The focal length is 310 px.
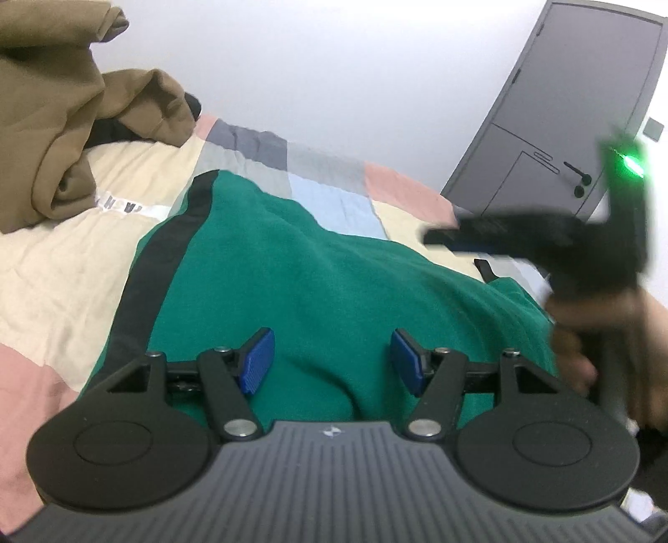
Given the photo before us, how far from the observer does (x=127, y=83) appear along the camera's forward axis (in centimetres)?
35.2

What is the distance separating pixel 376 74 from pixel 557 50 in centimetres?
105.8

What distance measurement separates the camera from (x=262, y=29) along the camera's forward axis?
1.113 meters

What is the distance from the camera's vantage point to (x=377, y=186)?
2.037 ft

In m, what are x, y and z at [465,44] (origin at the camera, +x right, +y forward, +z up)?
(0.717, 1.274, 1.218)

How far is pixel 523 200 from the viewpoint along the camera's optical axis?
132.1 cm

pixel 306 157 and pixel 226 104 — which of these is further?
pixel 226 104

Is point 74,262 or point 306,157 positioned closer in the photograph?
point 74,262

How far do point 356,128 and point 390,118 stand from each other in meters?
0.196

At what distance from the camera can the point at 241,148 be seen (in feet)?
1.738

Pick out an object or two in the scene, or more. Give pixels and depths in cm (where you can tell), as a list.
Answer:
- green garment (325,267)
- grey door (563,125): 108.0 cm
- crumpled brown garment (62,125)

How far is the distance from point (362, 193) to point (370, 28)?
1198mm

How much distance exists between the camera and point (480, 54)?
4.298 feet

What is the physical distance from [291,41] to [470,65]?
3.217ft

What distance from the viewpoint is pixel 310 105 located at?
4.642ft

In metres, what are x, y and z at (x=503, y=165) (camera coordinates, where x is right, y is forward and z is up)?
(0.913, 1.453, 0.557)

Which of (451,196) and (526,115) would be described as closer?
(526,115)

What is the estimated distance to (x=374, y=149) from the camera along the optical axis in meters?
1.631
